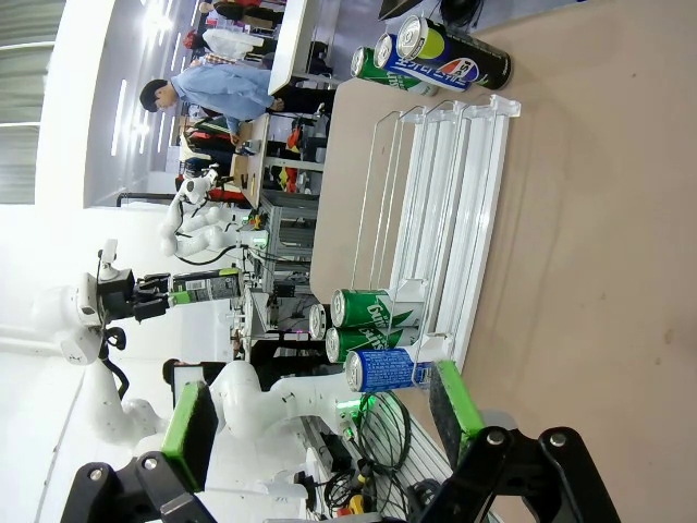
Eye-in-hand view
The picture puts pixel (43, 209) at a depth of 322.1 cm.
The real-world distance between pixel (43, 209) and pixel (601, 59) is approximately 453.0 cm.
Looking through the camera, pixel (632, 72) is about 26.7 cm away.
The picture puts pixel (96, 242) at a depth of 349.1 cm.
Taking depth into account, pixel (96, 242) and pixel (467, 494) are 431.4 cm apart.
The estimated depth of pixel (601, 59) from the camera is 29.7 cm.
